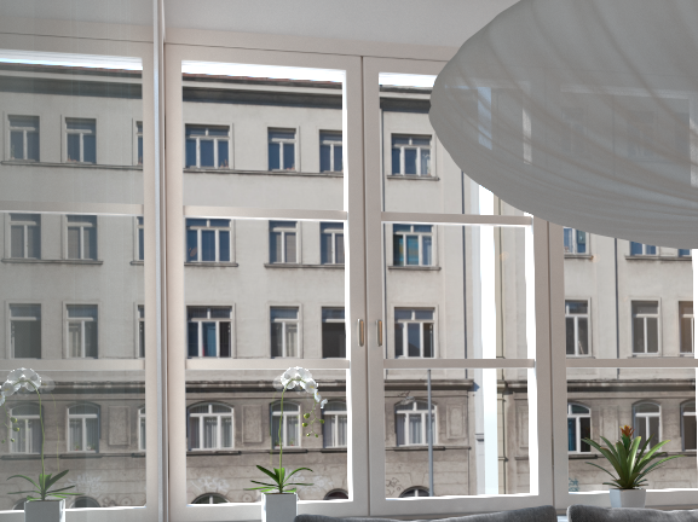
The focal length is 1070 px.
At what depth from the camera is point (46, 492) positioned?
0.61 m

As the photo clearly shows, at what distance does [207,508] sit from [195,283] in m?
58.2

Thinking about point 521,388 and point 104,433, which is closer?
point 104,433

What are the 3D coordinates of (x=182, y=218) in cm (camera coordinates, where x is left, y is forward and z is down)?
(57, 378, -14)

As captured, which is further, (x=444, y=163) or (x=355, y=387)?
(x=444, y=163)

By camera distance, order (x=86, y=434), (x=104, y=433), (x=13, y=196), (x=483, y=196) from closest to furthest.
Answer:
1. (x=13, y=196)
2. (x=86, y=434)
3. (x=104, y=433)
4. (x=483, y=196)

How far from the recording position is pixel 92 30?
39.3 inches

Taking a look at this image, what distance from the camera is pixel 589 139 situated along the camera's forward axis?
1389mm

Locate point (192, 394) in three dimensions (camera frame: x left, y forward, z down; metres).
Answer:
(8.70, 60.29, 7.49)

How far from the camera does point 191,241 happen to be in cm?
6159

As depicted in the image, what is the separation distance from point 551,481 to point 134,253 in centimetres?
251

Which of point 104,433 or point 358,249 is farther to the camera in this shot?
point 358,249

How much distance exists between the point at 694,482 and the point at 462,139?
52023 mm

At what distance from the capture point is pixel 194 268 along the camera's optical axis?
6136cm

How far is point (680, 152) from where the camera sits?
1.35 meters

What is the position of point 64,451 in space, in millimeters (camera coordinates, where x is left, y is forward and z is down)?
(185, 706, 125)

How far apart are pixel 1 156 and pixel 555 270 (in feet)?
11.7

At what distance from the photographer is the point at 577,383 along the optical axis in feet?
174

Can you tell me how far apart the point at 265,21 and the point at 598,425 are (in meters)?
50.7

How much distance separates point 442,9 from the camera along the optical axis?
405cm

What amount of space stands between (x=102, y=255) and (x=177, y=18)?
2.98 meters

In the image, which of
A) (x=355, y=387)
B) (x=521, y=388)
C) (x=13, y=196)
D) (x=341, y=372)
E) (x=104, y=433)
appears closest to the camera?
(x=13, y=196)

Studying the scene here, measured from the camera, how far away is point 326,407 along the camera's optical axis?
5884cm
